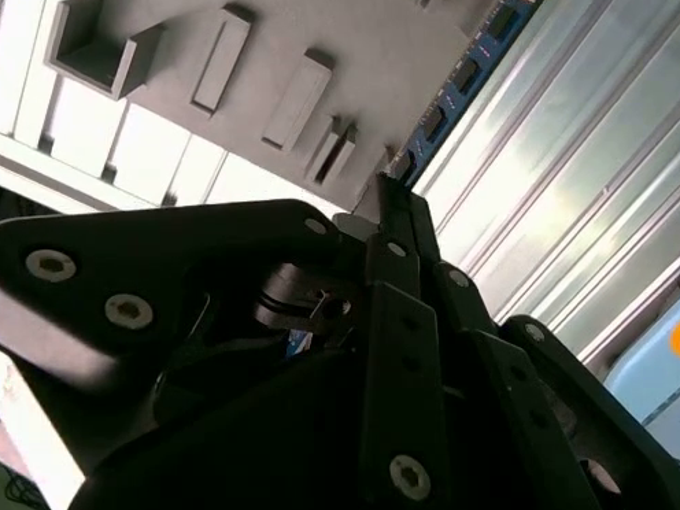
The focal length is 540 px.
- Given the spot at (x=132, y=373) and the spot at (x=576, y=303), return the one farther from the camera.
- The spot at (x=576, y=303)
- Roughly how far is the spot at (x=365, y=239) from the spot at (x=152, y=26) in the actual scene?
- 9 inches
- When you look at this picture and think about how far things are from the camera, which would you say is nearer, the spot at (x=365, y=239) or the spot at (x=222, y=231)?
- The spot at (x=222, y=231)
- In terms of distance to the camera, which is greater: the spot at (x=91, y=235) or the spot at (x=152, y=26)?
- The spot at (x=152, y=26)
